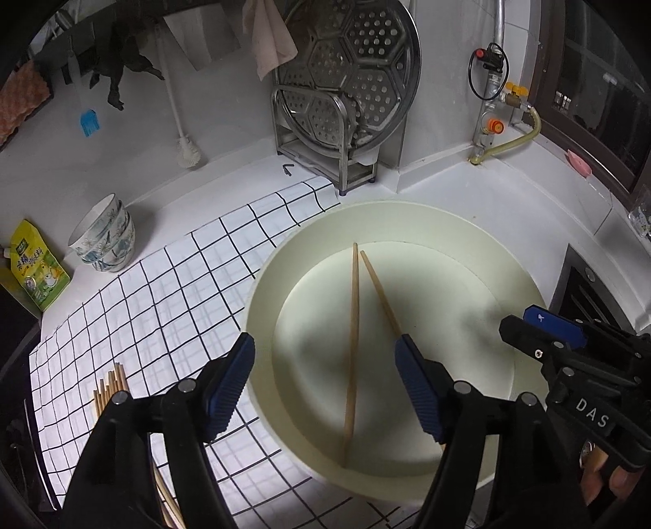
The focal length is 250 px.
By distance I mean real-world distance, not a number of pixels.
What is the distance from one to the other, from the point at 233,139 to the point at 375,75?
31.3 cm

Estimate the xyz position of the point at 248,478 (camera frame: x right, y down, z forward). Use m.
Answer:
(-0.071, 0.193, 0.166)

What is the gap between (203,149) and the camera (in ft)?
1.30

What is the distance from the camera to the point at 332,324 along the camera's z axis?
239 millimetres

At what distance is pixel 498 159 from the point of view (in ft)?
1.48

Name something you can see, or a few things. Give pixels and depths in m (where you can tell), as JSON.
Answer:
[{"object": "perforated steamer tray", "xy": [346, 81], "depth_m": 0.272}, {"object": "round cream basin", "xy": [505, 261], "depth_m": 0.227}, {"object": "yellow-green pouch", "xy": [37, 269]}, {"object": "black-and-white checked mat", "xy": [163, 293], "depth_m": 0.288}]

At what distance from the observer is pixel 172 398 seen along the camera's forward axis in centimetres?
6.4

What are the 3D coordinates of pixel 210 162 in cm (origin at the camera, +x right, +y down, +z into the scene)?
(-22.7, -21.9, 42.4)

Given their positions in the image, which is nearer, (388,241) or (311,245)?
(311,245)

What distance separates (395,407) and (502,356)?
0.13 m

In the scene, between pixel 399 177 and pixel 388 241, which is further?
pixel 399 177

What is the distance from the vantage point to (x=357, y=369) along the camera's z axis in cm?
21.3

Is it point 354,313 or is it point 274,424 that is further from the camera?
point 354,313

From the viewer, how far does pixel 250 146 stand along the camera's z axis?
1.496 ft

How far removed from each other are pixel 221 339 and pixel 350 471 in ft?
0.62

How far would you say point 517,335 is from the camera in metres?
0.12

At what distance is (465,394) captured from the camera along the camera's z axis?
6.7 centimetres

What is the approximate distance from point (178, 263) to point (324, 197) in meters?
0.24
